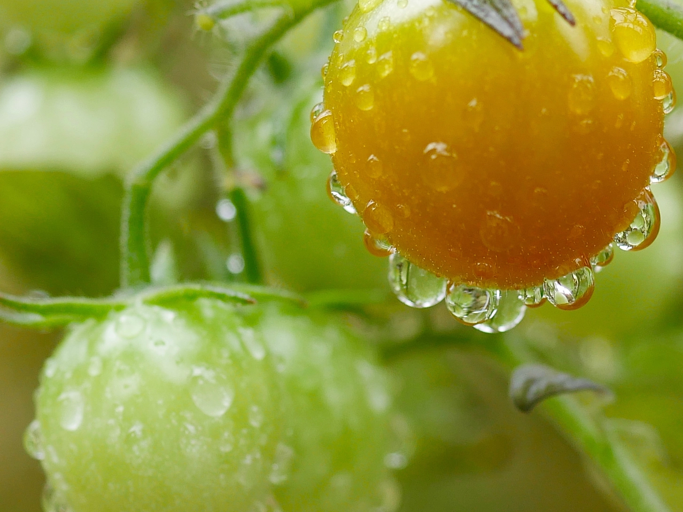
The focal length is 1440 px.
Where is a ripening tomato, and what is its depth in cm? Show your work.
Position in the image: (496, 133)
Edges: (317, 110), (672, 159)
Size in the image = √((672 − 317)² + (159 − 110)²) = 358 px
Real size ≈ 2.3 cm
Distance from the camera = focal length × real size / size in the image = 1440 × 2.3 / 358 = 9.3 cm
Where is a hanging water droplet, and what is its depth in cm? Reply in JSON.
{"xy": [640, 224], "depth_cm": 10.1}
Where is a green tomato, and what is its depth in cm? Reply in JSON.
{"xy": [324, 451], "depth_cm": 12.7}
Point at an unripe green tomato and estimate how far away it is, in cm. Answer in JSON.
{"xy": [158, 434], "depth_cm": 11.3}
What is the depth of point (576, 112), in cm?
9.3
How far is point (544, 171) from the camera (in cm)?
9.3
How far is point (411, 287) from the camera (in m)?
0.11
